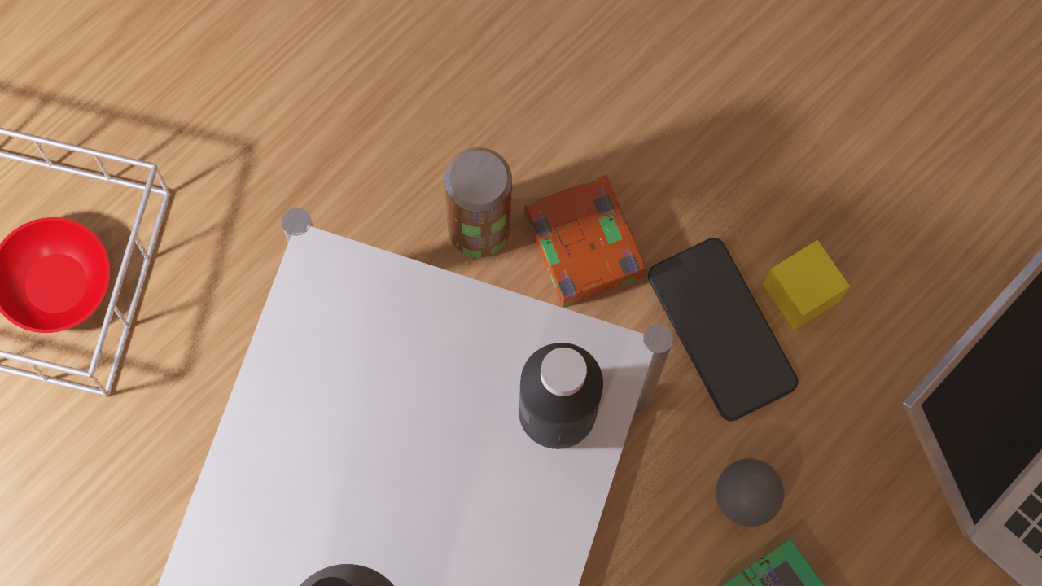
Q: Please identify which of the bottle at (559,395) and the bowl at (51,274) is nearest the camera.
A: the bottle
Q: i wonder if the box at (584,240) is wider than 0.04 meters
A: yes
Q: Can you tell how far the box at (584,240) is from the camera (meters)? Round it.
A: roughly 1.6 meters
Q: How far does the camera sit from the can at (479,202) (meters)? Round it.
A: roughly 1.5 meters
